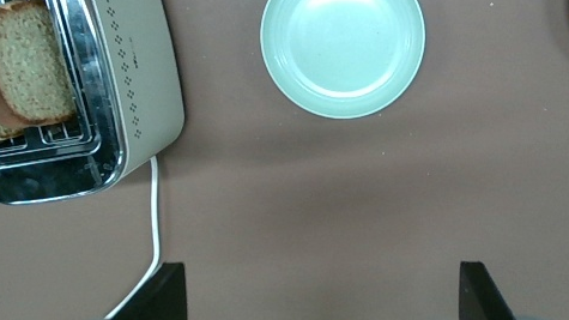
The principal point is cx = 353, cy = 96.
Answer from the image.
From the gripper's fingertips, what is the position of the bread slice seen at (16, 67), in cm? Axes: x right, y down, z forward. -26.7, -8.6, 21.4
